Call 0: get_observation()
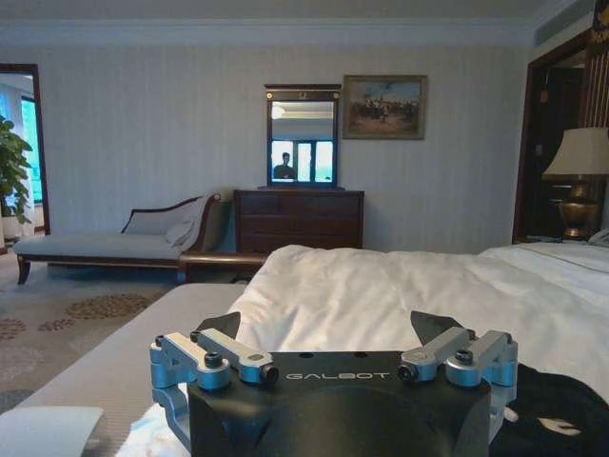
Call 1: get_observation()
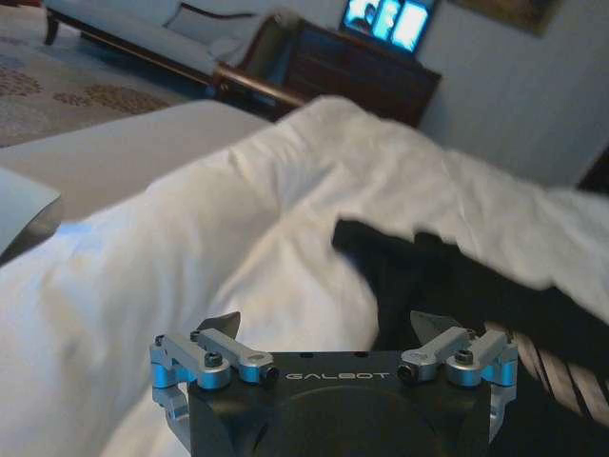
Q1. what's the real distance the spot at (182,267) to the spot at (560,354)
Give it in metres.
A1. 0.44

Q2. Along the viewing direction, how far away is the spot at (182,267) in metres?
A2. 0.32

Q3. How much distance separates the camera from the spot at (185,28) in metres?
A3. 3.31

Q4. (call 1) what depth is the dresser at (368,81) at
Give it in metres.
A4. 2.86

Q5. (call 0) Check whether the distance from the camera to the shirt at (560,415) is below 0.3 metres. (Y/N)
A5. N.

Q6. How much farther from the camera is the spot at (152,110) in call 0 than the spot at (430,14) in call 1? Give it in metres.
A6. 0.75

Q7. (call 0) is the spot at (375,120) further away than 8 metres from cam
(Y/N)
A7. N.

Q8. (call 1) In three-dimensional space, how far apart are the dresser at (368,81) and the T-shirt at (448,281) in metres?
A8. 2.69

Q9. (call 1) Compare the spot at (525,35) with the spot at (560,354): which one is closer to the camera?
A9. spot at (560,354)

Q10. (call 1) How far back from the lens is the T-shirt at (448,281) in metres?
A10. 0.48

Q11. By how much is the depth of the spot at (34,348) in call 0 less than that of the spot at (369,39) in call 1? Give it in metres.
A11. 1.05

